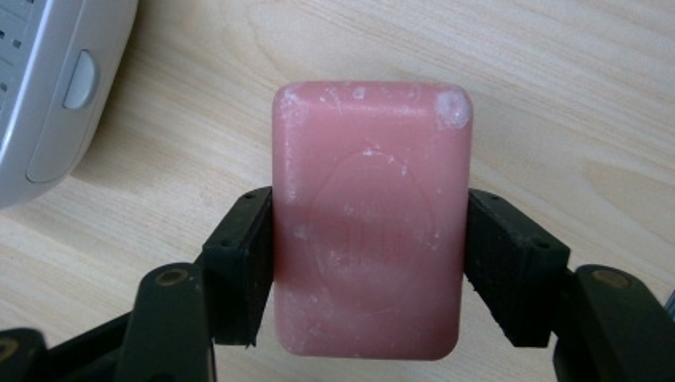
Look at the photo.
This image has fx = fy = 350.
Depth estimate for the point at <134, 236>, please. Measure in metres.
Approximately 0.168 metres.
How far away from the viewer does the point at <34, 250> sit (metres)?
Approximately 0.174 metres.
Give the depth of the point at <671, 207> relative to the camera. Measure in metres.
Approximately 0.143 metres.
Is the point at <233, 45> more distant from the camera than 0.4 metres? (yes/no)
No.
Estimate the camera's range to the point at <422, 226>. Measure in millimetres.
Approximately 87 millimetres.
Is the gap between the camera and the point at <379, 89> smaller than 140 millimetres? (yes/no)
Yes.
